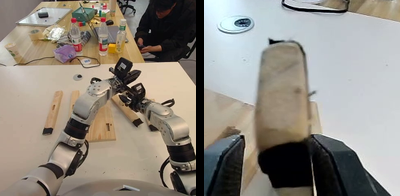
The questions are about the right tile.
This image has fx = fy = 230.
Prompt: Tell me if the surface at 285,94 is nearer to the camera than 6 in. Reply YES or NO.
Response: YES

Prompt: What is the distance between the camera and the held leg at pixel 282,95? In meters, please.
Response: ~0.094 m

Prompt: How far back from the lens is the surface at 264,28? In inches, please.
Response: ~14.9 in

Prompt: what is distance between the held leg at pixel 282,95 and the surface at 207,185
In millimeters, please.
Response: ~47 mm

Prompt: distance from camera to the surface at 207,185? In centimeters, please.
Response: ~6.0 cm

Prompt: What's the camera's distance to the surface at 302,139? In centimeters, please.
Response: ~8.2 cm

